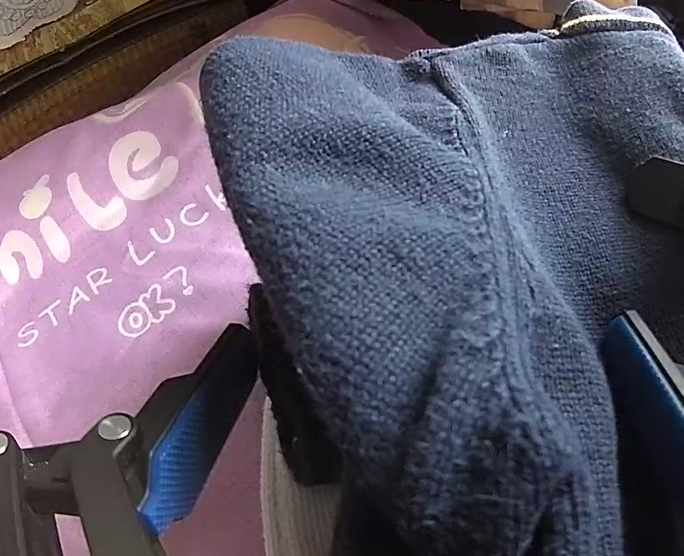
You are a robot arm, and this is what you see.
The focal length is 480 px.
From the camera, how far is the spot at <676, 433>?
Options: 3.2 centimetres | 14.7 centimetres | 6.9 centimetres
6.9 centimetres
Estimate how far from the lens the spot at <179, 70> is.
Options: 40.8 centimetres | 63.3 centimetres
40.8 centimetres
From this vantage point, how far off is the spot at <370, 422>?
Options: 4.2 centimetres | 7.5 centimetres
7.5 centimetres
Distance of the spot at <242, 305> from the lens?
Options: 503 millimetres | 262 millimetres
262 millimetres
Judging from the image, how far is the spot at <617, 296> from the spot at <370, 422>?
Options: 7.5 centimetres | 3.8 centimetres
7.5 centimetres
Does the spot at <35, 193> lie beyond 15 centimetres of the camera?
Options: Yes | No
Yes
